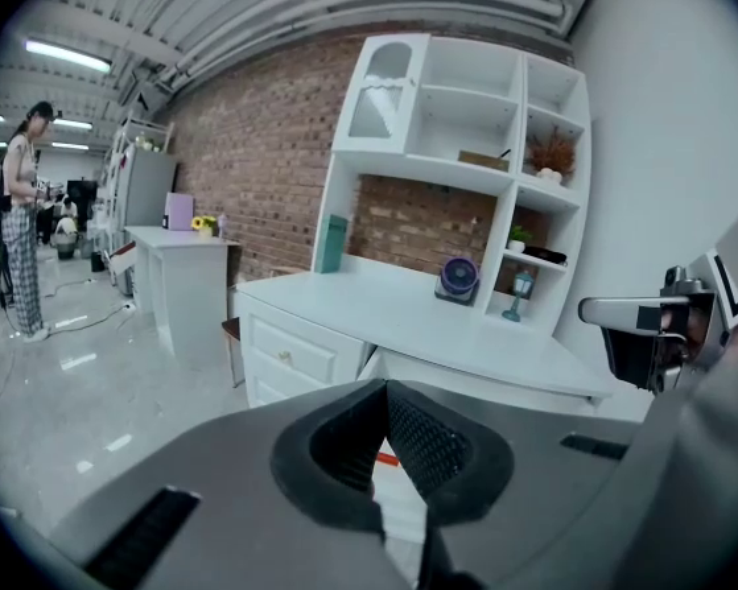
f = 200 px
How far is the marker at x=387, y=458 from where the picture was taken? No need to be exact. Answer in a sentence. I'd estimate 27 cm.
Determine whether point x=441, y=438 is positioned at a distance of less than 14 cm from the camera. Yes.
How far is point x=461, y=420 to the marker at x=387, y=458? No need to be exact. Tell me briefly. About 30 cm, straight-line.
Please tell me the depth of point x=301, y=104 as seen from the camera. No need to be exact. Answer in a sentence. Point x=301, y=104 sits about 96 cm away.
Which sits closer to the camera, point x=461, y=420 or point x=532, y=341, in this frame? Tell me briefly. Point x=461, y=420, it seems.
